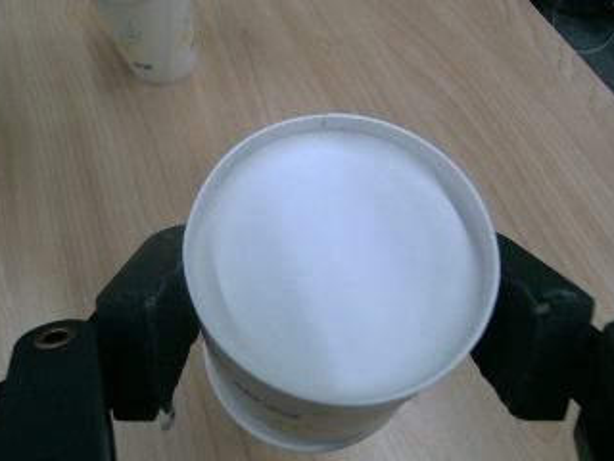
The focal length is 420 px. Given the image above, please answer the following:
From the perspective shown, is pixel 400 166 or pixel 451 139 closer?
pixel 400 166

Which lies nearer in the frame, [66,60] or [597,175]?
[597,175]

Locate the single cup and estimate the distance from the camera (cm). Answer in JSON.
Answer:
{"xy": [144, 35], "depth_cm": 26.9}

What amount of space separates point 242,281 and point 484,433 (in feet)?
0.69

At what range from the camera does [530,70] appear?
34.0cm

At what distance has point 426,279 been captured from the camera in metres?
0.08

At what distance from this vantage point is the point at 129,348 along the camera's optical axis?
0.07 metres

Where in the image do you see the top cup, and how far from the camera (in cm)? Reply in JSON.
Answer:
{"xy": [340, 279], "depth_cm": 8.0}

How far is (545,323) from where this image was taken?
2.77 inches

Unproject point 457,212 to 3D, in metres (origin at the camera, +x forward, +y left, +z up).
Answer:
(0.087, -0.031, 0.004)

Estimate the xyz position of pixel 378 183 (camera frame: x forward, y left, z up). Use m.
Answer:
(0.089, -0.015, 0.010)

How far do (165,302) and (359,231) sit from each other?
3.9cm

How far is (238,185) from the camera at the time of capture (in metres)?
0.09

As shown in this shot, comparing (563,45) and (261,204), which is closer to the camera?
(261,204)

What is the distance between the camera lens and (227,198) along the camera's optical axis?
85 millimetres

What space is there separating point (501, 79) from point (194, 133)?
24.3cm

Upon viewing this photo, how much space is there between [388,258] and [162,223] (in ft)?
0.71

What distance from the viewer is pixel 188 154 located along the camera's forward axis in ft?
0.96

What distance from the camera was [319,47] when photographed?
1.122 feet
